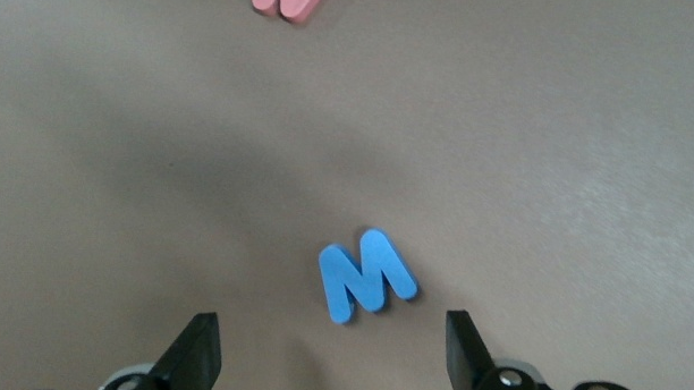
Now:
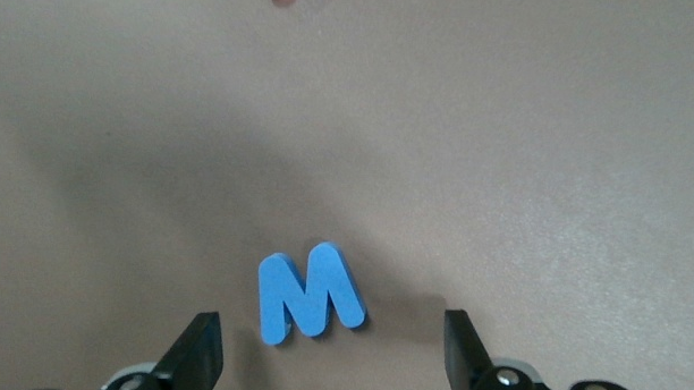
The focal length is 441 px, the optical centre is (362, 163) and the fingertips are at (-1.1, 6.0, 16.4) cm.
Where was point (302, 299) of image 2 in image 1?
[360, 280]
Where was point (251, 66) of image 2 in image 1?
[282, 85]
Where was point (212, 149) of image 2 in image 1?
[261, 162]
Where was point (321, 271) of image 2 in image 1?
[373, 254]
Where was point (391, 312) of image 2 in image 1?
[439, 282]
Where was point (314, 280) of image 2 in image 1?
[368, 262]
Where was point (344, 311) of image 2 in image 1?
[398, 285]
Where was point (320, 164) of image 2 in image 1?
[356, 162]
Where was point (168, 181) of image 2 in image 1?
[228, 195]
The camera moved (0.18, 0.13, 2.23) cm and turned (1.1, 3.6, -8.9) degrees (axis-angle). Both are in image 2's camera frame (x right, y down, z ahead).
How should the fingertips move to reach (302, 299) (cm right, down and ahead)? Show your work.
In image 1: (360, 280)
Lens distortion: small, but the point shifts too little to triangulate reliably
Depth by eye ≈ 16.0 cm
Right of the camera = (x - centre x) × depth / focal length = (302 - 362) × 16.0 / 441 = -2.2 cm
Down from the camera = (y - centre y) × depth / focal length = (299 - 163) × 16.0 / 441 = 4.9 cm
Offset = (right, down, depth) - fingertips = (-2.2, 4.9, 16.0) - (-1.1, 6.0, 16.4) = (-1.1, -1.1, -0.4) cm
Between the fingers? maybe
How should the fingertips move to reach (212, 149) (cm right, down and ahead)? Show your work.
In image 1: (261, 162)
Lens distortion: small
Corrected for the turn = (261, 162) rotated by (-1.1, -3.6, 8.9) degrees = (232, 152)
Disparity in x = 232 - 212 = 20 px
Pixels from centre = 232 - 362 = -130 px
Depth = (focal length × move right - pixels from centre × move ahead) / disparity = (441 × 0.18 - (-130) × 2.23) / 20 = (79.38 - (-289.9)) / 20 = 369.28 / 20 = 18.5 cm
Right of the camera = (x - centre x) × depth / focal length = (212 - 362) × 18.5 / 441 = -6.3 cm
Down from the camera = (y - centre y) × depth / focal length = (149 - 163) × 18.5 / 441 = -0.6 cm
Offset = (right, down, depth) - fingertips = (-6.3, -0.6, 18.5) - (-1.1, 6.0, 16.4) = (-5.2, -6.6, 2.1) cm
Between the fingers? no
